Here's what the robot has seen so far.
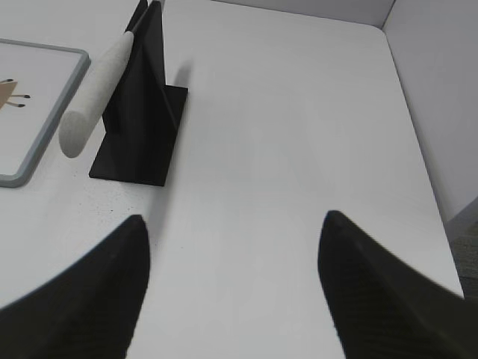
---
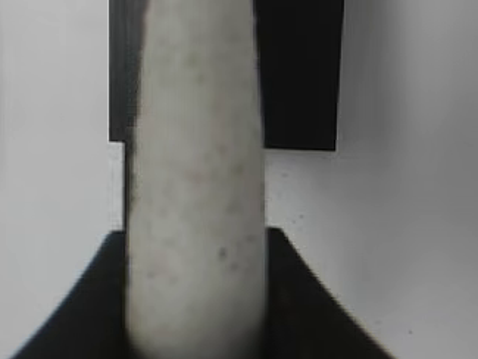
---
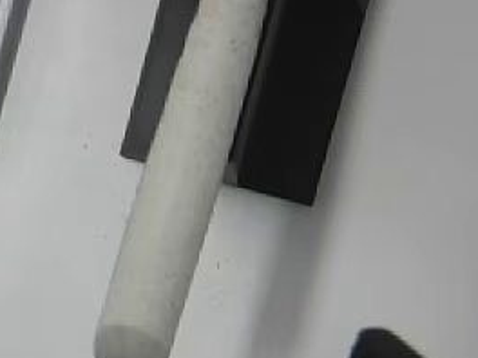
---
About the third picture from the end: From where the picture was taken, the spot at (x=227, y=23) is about 59.5 centimetres away.
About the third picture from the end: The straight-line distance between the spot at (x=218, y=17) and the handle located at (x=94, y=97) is 40.0 centimetres.
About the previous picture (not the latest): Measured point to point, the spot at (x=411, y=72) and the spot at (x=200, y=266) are 17.7 centimetres apart.
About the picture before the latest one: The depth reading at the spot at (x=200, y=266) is 8.7 centimetres.
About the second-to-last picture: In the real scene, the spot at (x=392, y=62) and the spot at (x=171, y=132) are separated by 17.1 centimetres, point to point.
